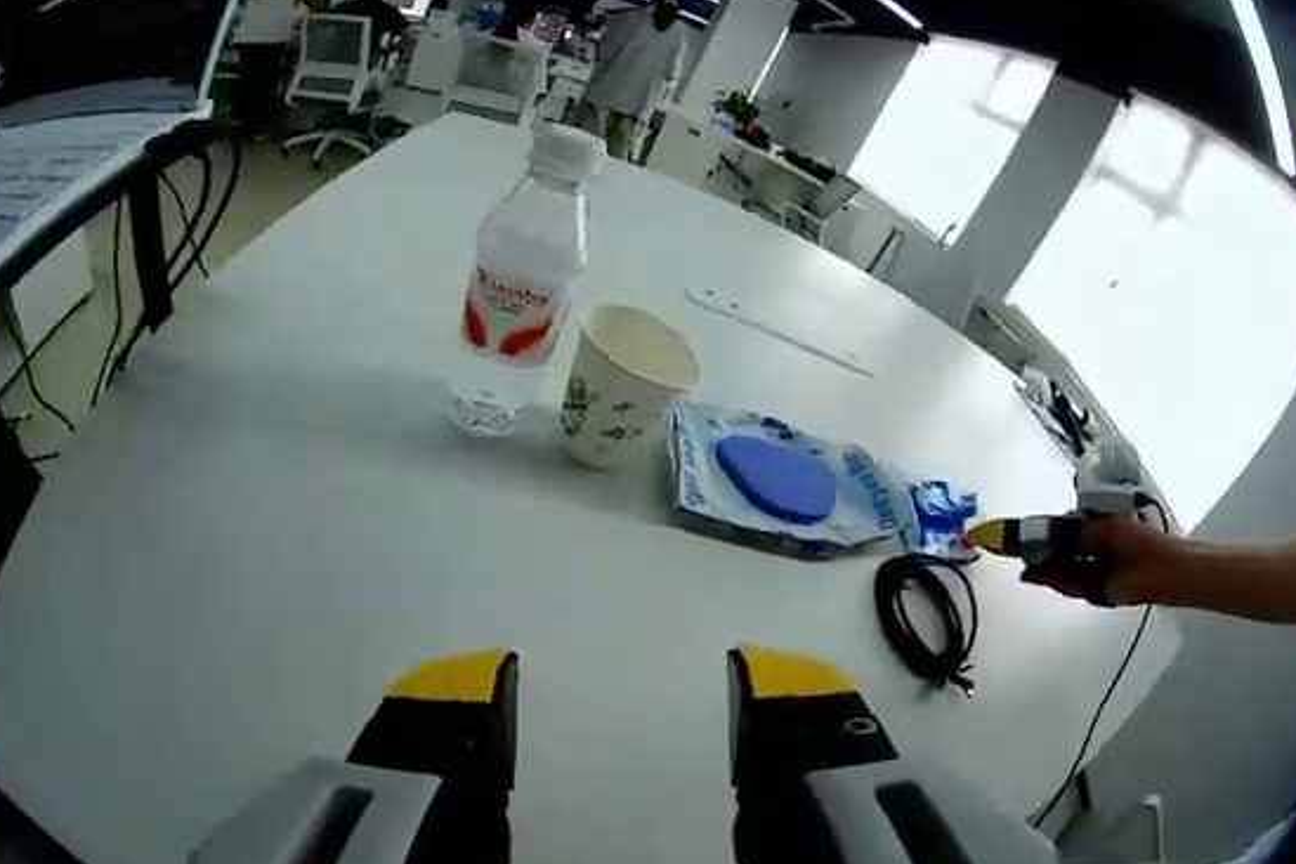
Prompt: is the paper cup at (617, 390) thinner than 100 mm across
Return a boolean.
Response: true

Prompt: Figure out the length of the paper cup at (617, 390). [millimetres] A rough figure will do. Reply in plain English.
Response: It's about 95 mm long.

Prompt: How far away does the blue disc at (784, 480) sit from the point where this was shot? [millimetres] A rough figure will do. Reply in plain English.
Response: I'd estimate 353 mm.

